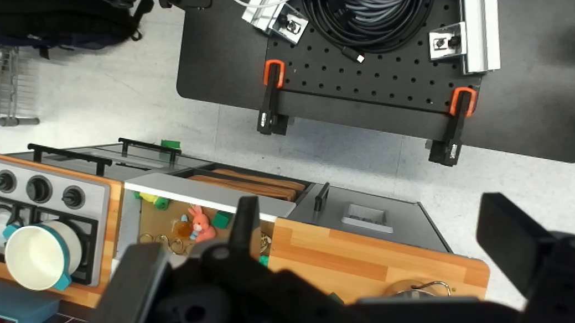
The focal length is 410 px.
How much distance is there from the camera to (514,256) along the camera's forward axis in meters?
0.126

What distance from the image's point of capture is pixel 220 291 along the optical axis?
0.337ft

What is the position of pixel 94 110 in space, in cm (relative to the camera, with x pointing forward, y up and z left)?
(149.1, 18.1, 68.9)

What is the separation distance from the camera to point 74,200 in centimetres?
84.7

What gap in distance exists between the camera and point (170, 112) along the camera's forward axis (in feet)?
4.676

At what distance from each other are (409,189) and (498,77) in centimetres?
75.7

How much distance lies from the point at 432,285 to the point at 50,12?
1.268m

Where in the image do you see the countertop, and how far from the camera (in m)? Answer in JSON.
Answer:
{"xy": [335, 248], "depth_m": 0.749}

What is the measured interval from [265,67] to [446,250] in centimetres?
50.2

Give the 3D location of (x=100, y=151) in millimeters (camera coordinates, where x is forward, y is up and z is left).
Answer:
(1224, 28, 548)

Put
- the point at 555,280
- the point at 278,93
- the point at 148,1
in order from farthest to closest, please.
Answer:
the point at 148,1 > the point at 278,93 > the point at 555,280

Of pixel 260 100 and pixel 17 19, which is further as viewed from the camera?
pixel 17 19

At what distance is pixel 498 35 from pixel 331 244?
442 millimetres

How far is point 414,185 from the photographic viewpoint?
1250 millimetres

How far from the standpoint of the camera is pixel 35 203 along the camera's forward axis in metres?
0.872

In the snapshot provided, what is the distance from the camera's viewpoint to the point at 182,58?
660 millimetres

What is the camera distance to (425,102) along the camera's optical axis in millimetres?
552

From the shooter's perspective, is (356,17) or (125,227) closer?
(356,17)
